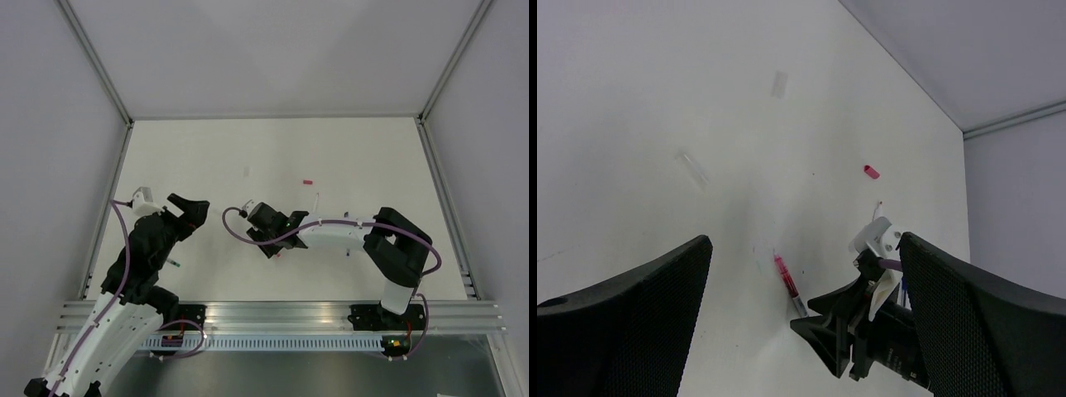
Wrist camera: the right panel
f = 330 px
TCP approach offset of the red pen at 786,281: 3.6 inches
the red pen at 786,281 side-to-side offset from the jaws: 0.9 inches left
